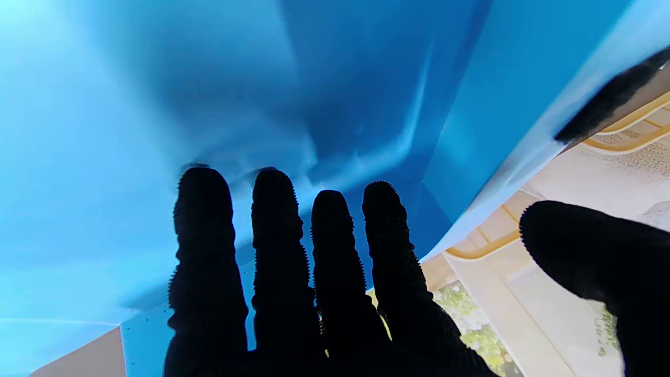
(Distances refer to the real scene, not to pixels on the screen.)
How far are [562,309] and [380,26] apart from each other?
1.334 feet

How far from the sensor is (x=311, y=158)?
12.3 centimetres

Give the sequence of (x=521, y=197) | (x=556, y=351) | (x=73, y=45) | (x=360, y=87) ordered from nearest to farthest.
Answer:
1. (x=73, y=45)
2. (x=360, y=87)
3. (x=556, y=351)
4. (x=521, y=197)

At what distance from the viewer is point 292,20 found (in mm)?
70

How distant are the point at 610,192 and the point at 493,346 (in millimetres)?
261

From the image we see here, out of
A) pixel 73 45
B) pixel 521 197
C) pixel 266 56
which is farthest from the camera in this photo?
pixel 521 197

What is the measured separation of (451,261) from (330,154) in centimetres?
31.5

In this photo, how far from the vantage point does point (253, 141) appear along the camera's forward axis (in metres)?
0.099

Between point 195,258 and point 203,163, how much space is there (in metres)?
0.034

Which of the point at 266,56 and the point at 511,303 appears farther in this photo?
the point at 511,303

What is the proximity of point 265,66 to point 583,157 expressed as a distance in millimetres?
500

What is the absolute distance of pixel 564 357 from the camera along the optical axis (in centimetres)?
32.1

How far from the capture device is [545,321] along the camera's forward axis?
336mm

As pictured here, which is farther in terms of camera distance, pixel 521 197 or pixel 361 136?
pixel 521 197

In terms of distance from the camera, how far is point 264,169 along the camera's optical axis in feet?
0.373

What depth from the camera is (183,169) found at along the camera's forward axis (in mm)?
96

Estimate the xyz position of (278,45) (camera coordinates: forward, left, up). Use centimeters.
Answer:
(7.4, 1.6, 3.7)

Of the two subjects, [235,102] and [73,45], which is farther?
[235,102]

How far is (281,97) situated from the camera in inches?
3.50

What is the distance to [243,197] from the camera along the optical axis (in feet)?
0.396

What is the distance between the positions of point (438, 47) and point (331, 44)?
0.143ft

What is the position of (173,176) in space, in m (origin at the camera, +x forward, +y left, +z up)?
(0.097, 0.057, 0.003)

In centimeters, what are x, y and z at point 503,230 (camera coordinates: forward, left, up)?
(38.5, -21.8, -6.0)
